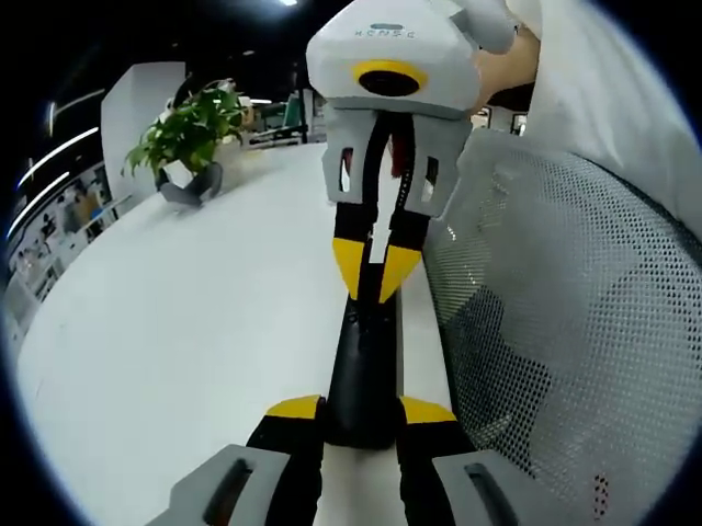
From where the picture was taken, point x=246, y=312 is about 18.3 centimeters away.
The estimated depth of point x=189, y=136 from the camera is 35.4 centimeters.
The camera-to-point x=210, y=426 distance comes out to 10.3 centimeters.
